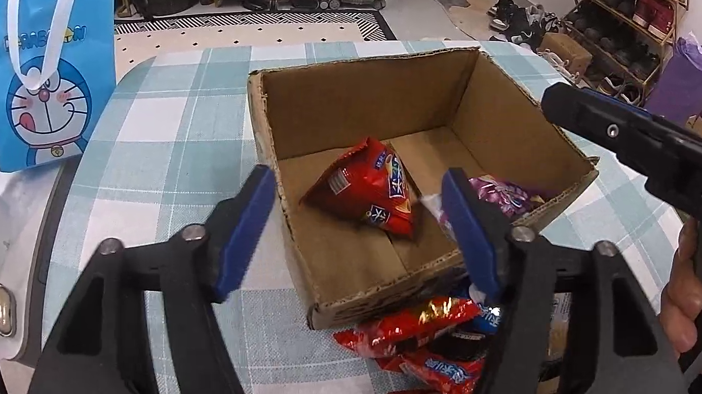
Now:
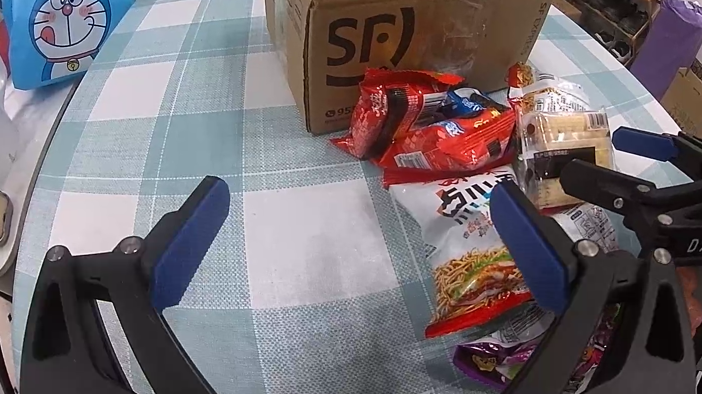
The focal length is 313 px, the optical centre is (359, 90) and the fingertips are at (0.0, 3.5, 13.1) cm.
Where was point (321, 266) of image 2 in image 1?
out of view
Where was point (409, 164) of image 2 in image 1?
[413, 377]
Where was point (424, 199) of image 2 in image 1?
out of view
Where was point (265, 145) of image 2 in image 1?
[267, 337]
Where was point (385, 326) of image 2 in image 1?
out of view
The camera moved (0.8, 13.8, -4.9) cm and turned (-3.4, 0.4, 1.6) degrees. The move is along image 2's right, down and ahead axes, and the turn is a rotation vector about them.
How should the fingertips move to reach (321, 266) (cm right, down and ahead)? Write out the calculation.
Same point in image 1: out of view, so can't triangulate
Depth by eye: about 16.7 cm
Right of the camera: about -2.3 cm
Down from the camera: about 10.7 cm
Offset = (right, down, depth) - fingertips = (-2.3, 10.7, 16.7) - (0.0, 3.5, 13.1) = (-2.3, 7.2, 3.6) cm
Between the fingers? no
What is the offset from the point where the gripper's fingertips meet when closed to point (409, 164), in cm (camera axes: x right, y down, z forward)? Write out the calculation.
Same point in image 1: (413, 377)
Lens distortion: too large to triangulate
Depth by eye: about 19.5 cm
Right of the camera: about 3.2 cm
Down from the camera: about 4.8 cm
Offset = (right, down, depth) - fingertips = (3.2, 4.8, 19.5) - (0.0, 3.5, 13.1) = (3.2, 1.3, 6.4) cm
Between the fingers? no
